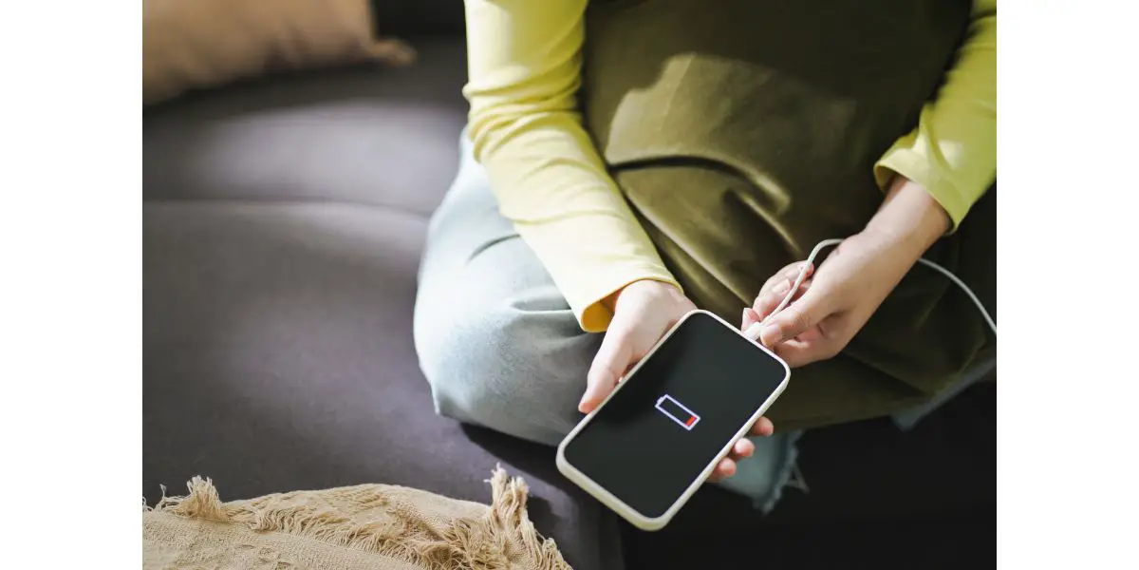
Input: Give me the range from the camera to the cuff of sleeve located at 605,289.
Output: 91.6 cm
Input: Give me the range from the camera to the spot at pixel 158,306.
Output: 110.2 cm
Input: Give me the range from the camera to the white phone case.
Output: 82.9 cm
Input: Give me the range from the camera to the smartphone.
Output: 85.5 cm
Input: Give me the range from the camera to the spot at pixel 318,372.
Output: 104.1 cm
Input: Give me the range from the camera to the spot at pixel 920,379.
Output: 97.4 cm
Input: what depth is the spot at pixel 750,8 at
Output: 94.7 cm
